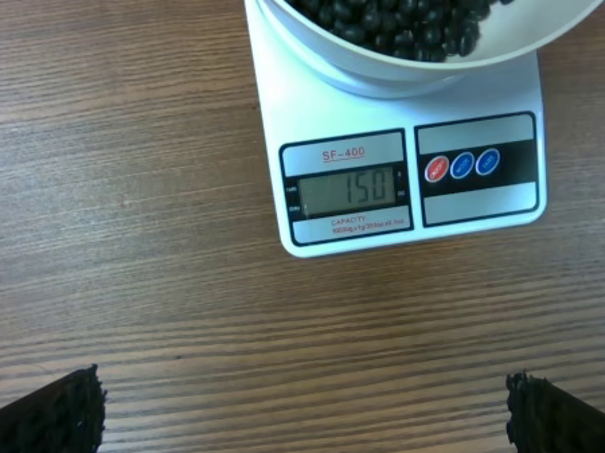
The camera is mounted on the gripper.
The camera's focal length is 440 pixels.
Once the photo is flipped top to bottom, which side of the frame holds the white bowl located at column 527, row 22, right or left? right
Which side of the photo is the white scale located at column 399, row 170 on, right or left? right
